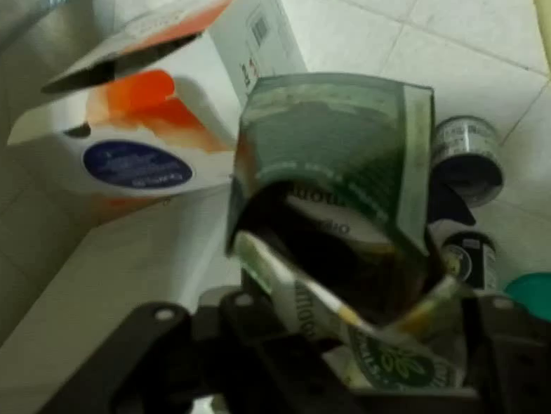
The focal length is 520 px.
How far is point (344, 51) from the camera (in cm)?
38.6
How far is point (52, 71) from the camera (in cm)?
48.1
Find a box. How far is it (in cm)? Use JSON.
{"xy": [129, 139], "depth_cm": 28.7}
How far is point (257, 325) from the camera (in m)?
0.12
